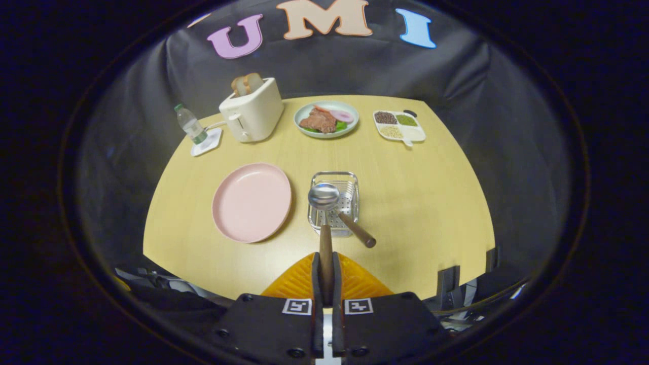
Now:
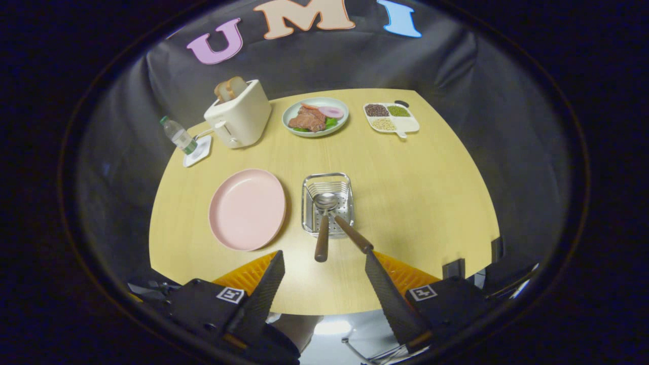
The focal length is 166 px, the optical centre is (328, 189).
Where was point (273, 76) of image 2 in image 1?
[288, 76]
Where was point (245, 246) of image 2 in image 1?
[246, 238]
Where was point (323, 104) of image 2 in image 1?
[334, 107]
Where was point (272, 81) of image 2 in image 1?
[286, 81]
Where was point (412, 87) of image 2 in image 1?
[421, 98]
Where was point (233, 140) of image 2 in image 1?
[245, 134]
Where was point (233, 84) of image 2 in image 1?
[251, 79]
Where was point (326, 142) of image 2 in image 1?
[335, 144]
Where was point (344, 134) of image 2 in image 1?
[352, 138]
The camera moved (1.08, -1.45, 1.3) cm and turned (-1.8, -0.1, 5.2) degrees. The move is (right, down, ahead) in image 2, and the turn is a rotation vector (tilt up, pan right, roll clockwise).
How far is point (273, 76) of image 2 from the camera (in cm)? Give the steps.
In image 1: (288, 76)
Lens distortion: too large to triangulate
Depth by eye ≈ 53.0 cm
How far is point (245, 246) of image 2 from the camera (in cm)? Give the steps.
In image 1: (246, 238)
Lens distortion: too large to triangulate
Depth by eye ≈ 30.5 cm
